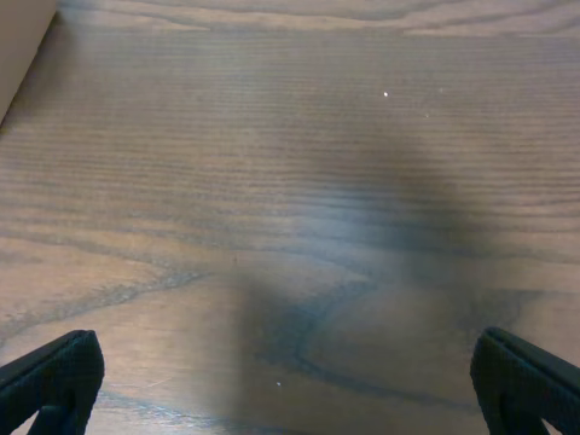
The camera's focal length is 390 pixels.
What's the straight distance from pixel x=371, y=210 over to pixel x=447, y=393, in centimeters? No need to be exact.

About 9 cm.

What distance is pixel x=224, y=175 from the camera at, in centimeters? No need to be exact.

22 cm, roughly.

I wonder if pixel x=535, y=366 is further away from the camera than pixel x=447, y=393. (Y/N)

N

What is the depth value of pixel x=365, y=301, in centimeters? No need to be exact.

19 cm, roughly.

